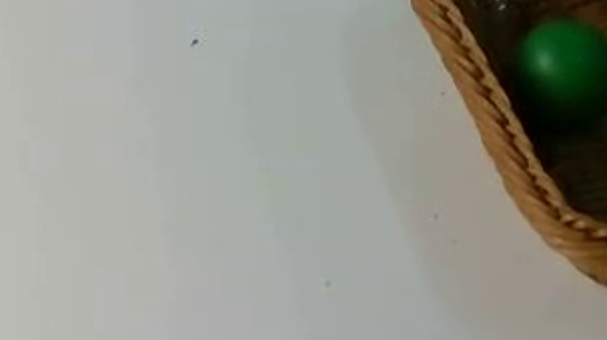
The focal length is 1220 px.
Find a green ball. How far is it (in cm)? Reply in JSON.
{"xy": [567, 63], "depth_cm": 49.5}
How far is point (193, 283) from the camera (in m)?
0.482
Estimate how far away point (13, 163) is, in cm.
52.7
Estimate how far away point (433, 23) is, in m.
0.488
